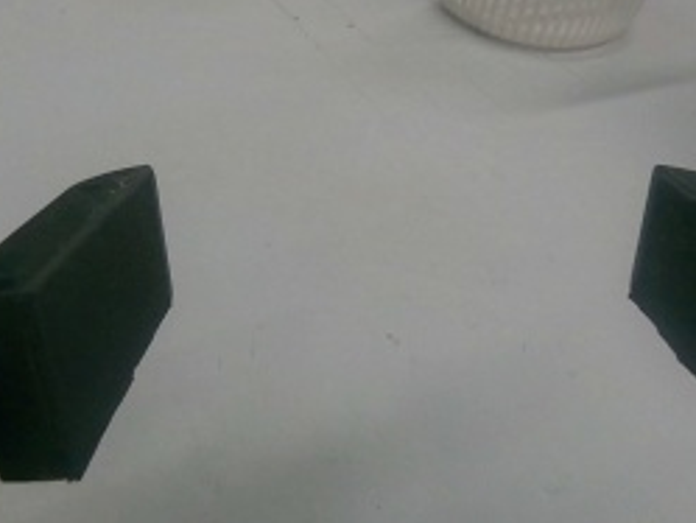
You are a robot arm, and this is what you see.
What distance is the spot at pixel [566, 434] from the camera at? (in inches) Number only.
6.8

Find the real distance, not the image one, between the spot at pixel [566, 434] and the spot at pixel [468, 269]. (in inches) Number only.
2.6

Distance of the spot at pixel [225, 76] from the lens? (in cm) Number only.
28.1

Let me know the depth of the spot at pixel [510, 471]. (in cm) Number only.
16.3

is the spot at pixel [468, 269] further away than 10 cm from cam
Yes.

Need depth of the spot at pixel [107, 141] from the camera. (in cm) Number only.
24.0

